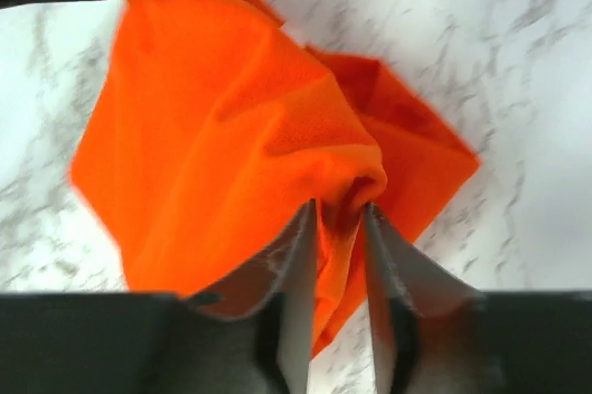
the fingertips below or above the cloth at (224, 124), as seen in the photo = Below.
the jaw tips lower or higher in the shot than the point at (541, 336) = Higher.
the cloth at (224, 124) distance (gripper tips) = 5.4 centimetres.
